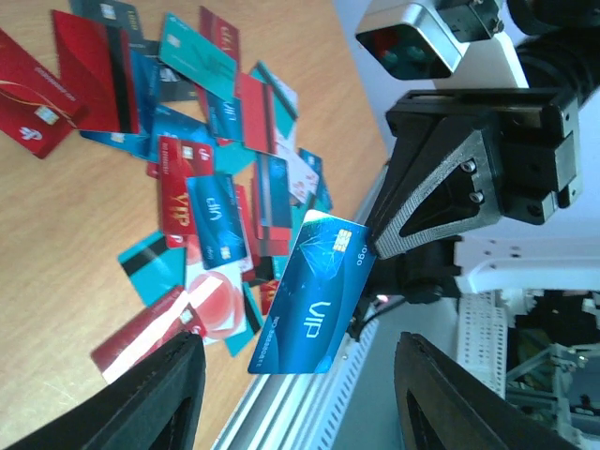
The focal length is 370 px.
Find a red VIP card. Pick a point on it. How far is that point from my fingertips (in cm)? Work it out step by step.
Where the fingertips would meet: pixel (299, 352), depth ≈ 9.5 cm
Red VIP card: pixel (95, 63), depth ≈ 27.5 cm
Forward = object depth - fingertip depth = 27.5 - 9.5 = 18.0 cm
Right of the fingertips ≈ -15.3 cm
Down from the fingertips ≈ -15.4 cm
Total distance = √(forward² + right² + down²) = √(18.0² + (-15.3)² + (-15.4)²) = 28.2 cm
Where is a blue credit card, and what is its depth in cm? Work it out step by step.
Location: (330, 262)
Edges: (287, 373), (346, 221)
Apparent size = √((346 - 287)² + (373 - 221)²) = 163 px
Physical size ≈ 8.3 cm
Distance = focal length × physical size / apparent size = 370 × 8.3 / 163 = 18.8 cm
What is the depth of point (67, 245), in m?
0.248
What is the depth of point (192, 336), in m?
0.093
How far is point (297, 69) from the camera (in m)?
0.495
